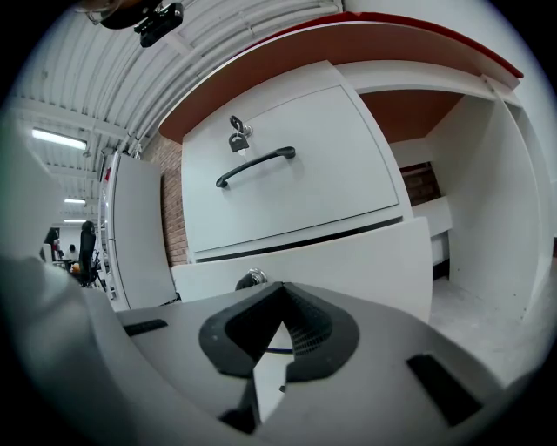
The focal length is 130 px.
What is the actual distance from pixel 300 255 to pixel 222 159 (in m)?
0.178

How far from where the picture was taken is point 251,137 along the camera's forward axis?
16.5cm

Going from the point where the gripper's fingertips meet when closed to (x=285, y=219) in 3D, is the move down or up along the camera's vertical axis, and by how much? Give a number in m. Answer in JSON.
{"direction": "up", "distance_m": 0.053}

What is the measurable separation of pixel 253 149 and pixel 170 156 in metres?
1.799

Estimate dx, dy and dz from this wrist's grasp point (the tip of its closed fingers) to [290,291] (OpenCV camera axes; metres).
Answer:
(0.012, 0.003, -0.011)

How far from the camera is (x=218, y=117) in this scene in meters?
0.191

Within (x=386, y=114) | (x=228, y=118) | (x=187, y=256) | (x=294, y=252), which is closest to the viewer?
(x=294, y=252)

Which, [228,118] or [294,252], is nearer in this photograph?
[294,252]

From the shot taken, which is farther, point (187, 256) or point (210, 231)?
point (187, 256)

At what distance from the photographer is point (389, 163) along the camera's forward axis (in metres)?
0.113

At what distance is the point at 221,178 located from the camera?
0.520 feet

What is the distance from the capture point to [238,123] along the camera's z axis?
0.471ft

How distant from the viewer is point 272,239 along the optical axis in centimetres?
15.2

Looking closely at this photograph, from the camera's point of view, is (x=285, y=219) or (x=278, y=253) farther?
(x=285, y=219)

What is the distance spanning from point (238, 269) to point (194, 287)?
89 millimetres

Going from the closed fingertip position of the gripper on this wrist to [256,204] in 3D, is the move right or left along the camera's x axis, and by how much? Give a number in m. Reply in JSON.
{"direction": "left", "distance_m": 0.027}

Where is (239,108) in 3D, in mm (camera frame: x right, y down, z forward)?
(-74, -188, 176)

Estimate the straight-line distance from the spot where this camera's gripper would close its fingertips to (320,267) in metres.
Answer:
0.041

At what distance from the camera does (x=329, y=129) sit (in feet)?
0.438

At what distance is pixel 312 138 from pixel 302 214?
0.093m

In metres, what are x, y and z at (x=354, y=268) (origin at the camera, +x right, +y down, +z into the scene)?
(0.061, 0.042, 0.102)

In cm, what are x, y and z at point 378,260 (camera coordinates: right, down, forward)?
(8.3, 3.6, 9.8)

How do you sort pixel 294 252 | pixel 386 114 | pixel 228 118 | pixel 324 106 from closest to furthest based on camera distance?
pixel 294 252
pixel 324 106
pixel 228 118
pixel 386 114

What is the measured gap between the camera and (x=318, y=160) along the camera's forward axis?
138 millimetres

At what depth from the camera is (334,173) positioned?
5.20 inches

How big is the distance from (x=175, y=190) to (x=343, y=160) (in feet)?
5.120

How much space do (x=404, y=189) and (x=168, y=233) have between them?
1737mm
